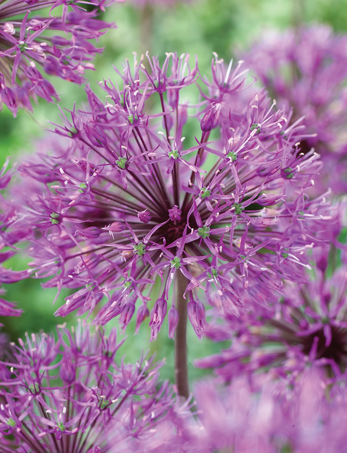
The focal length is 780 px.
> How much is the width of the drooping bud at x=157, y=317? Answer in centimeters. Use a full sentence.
The estimated width of the drooping bud at x=157, y=317 is 0.4 cm.
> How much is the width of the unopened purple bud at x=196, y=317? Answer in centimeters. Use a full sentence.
The estimated width of the unopened purple bud at x=196, y=317 is 0.5 cm.
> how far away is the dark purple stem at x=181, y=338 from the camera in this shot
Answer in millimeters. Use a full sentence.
The z-distance from the camera to the dark purple stem at x=181, y=338 is 262 mm.
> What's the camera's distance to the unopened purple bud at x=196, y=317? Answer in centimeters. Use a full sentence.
In this image, the depth of the unopened purple bud at x=196, y=317 is roughly 24.7 cm.
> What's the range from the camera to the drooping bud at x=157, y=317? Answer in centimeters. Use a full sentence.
The distance from the camera to the drooping bud at x=157, y=317 is 24.3 cm.
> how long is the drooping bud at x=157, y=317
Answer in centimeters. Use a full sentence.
Based on the photo, the length of the drooping bud at x=157, y=317 is estimated at 1.4 cm.
